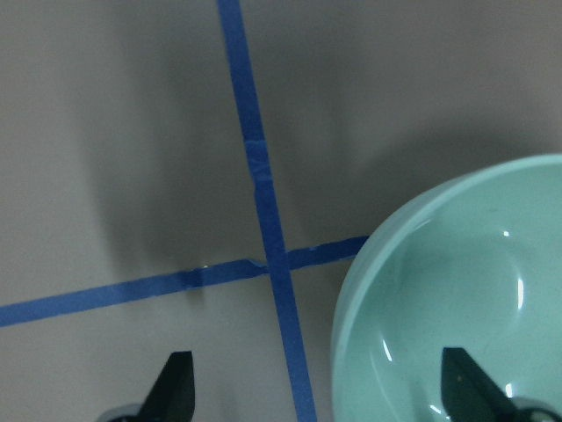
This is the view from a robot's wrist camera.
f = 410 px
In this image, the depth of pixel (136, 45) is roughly 17.7 cm.
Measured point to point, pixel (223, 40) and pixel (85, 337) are 15.1 cm apart.
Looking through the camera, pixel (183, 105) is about 18.4 cm away.
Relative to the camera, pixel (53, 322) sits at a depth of 19.1 cm.
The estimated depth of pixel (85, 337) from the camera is 19.4 cm.
